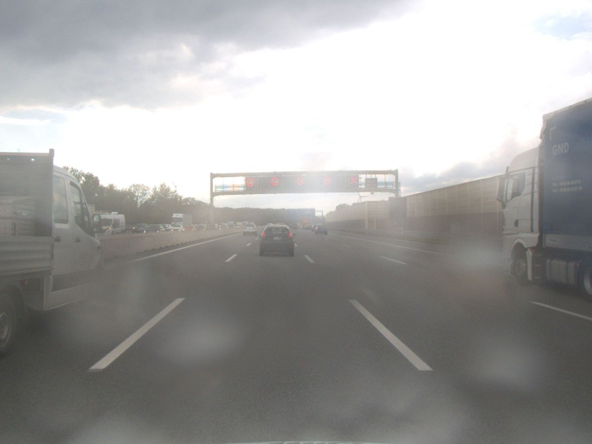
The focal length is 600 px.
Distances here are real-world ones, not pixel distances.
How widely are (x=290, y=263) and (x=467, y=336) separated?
50.8 feet

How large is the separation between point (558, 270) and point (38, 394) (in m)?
12.1

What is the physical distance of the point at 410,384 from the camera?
604 centimetres

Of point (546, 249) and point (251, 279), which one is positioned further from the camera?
point (251, 279)

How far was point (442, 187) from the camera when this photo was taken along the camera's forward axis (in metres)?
70.2

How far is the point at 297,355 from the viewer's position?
23.5ft

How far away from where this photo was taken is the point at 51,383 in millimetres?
5787

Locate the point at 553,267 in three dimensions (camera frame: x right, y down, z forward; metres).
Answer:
(6.08, 1.04, 14.40)

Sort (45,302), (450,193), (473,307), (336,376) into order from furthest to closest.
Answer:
(450,193), (473,307), (45,302), (336,376)

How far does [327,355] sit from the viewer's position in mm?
7159

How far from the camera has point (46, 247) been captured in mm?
7872

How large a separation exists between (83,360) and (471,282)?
12.2 meters

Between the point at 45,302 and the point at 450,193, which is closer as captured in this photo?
the point at 45,302

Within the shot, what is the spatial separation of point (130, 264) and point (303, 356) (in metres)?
16.5

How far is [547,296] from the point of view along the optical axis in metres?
13.9

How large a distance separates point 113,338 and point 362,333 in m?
3.43

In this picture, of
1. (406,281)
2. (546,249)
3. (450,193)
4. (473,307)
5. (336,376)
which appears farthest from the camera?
(450,193)

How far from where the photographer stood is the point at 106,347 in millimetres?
7444

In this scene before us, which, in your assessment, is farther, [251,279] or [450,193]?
[450,193]

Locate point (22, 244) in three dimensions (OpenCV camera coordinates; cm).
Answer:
(-322, 26, 705)

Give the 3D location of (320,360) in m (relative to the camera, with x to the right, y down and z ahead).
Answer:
(0.28, 1.51, 6.93)

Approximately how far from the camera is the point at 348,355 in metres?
7.07

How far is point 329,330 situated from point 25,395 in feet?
15.1
